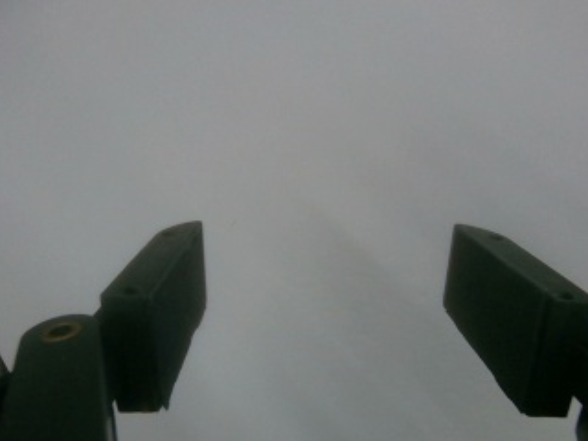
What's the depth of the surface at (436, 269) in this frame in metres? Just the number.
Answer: 0.197
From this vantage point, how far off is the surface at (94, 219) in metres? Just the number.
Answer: 0.218
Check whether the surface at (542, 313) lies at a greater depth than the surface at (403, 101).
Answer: No.
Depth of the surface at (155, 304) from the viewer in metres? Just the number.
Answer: 0.068
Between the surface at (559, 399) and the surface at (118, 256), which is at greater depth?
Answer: surface at (118, 256)
